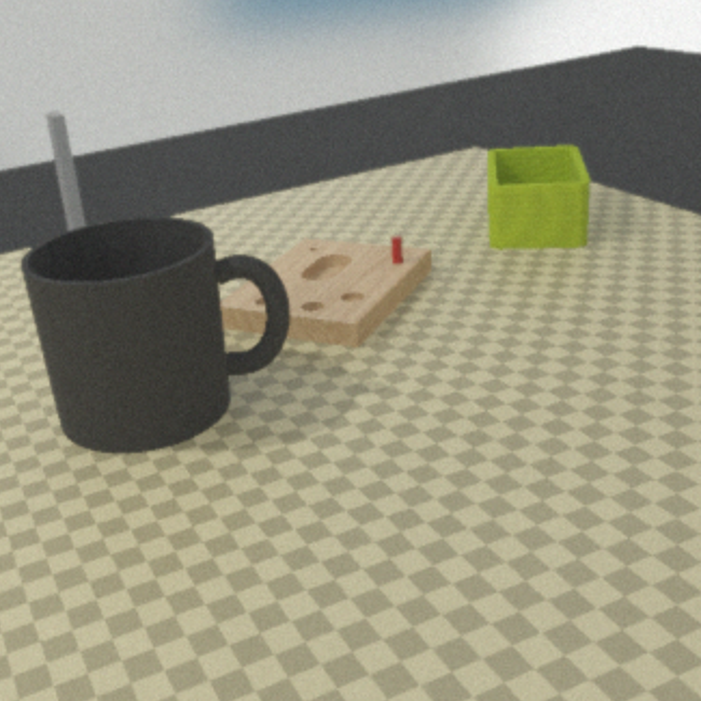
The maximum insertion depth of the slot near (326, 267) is 0.7 centimetres.
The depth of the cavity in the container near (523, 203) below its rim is 3.2 centimetres.
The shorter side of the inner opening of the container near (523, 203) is 4.4 centimetres.
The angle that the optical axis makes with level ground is 26°.
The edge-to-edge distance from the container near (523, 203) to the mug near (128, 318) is 18.7 centimetres.
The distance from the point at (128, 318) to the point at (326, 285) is 15.2 centimetres.
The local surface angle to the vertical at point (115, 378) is 2°.
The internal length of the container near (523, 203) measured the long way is 7.2 centimetres.
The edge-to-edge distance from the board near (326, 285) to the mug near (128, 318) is 4.2 centimetres.
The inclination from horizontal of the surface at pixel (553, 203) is 90°.
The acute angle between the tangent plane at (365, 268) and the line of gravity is 90°.
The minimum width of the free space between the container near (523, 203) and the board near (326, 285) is 4.5 centimetres.
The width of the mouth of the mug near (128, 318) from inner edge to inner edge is 7.1 centimetres.
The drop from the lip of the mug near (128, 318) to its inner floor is 6.8 centimetres.
